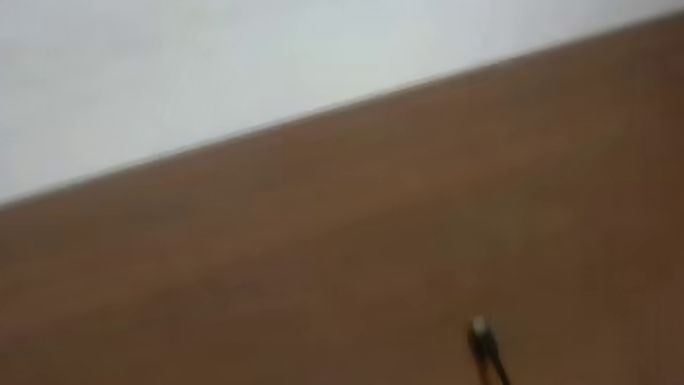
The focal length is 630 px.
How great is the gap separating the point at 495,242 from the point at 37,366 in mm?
346

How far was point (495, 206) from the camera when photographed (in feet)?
1.736

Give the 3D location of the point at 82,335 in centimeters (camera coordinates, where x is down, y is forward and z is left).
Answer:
(10.1, 41.7, 18.3)

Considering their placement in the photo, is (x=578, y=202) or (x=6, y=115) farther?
(x=578, y=202)

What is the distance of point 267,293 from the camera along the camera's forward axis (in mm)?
452

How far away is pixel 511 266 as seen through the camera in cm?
48.0

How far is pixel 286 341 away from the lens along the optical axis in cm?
42.2

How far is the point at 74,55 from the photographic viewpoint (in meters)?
0.480

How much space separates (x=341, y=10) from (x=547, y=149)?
0.221 metres

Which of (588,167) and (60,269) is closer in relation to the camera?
(60,269)

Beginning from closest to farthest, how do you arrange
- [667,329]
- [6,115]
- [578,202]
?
[667,329] → [6,115] → [578,202]

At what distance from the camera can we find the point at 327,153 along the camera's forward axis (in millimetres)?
576

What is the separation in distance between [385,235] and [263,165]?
134 mm

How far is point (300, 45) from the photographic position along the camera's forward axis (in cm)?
57.6

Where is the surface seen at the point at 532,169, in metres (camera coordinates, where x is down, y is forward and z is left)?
(-0.019, 0.567, -0.160)

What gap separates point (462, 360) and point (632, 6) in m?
0.516

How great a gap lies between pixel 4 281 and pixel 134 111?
181mm

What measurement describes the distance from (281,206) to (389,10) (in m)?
0.215

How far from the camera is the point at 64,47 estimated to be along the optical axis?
1.553ft

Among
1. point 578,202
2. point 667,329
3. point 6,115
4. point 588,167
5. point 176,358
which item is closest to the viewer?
point 176,358

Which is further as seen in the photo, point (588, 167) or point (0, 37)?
point (588, 167)

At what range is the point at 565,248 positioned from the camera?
1.625 feet

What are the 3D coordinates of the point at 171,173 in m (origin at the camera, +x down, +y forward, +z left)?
(-0.018, 0.554, 0.155)
